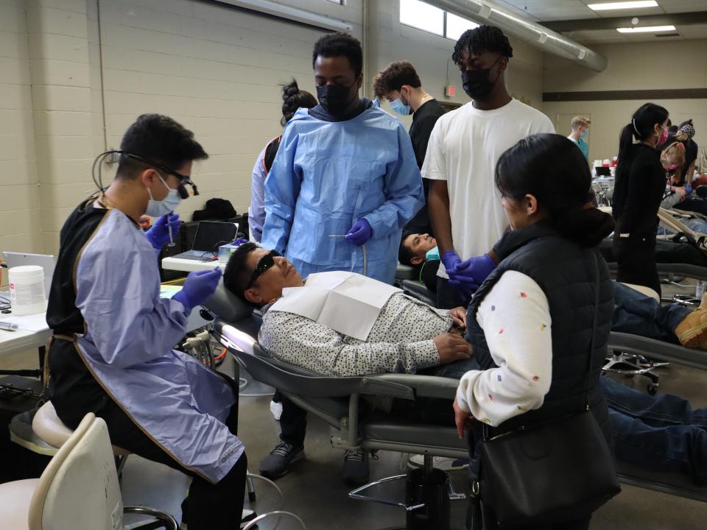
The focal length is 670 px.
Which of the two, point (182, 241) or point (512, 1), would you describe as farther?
point (512, 1)

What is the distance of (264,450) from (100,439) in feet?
5.44

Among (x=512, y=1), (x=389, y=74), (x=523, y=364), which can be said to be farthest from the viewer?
(x=512, y=1)

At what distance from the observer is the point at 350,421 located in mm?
1814

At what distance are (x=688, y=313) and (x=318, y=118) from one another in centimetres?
155

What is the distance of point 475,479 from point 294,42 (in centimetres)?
561

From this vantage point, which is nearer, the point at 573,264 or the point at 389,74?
the point at 573,264

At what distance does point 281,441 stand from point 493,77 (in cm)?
161

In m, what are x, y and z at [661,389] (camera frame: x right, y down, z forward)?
(1.65, 0.67, 3.56)

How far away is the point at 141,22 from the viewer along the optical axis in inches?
190

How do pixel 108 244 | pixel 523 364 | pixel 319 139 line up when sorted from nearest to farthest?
1. pixel 523 364
2. pixel 108 244
3. pixel 319 139

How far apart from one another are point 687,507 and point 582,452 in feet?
4.79

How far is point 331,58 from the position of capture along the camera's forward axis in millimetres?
2278

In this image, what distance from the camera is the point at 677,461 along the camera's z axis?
1770 mm

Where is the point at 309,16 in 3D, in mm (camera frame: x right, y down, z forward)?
(-415, -2352, 6314)

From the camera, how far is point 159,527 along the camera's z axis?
84.7 inches

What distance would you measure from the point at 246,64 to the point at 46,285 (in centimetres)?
383

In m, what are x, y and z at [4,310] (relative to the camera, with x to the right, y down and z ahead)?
(-1.24, 0.16, 2.37)

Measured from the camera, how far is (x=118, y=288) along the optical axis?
1.54 m

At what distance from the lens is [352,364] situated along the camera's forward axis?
1.85 metres

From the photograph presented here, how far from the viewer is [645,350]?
2471mm

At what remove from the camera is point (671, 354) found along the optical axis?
2.45 m

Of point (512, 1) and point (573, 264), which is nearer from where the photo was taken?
point (573, 264)
